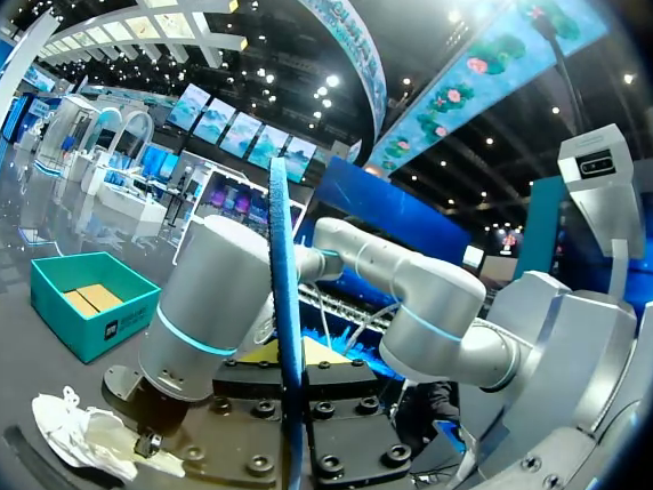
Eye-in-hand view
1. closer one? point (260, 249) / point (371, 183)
point (260, 249)
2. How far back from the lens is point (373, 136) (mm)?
5538 mm
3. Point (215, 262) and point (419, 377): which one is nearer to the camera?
point (215, 262)
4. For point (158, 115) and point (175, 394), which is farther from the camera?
point (158, 115)
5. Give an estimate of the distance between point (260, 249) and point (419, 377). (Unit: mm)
294 mm
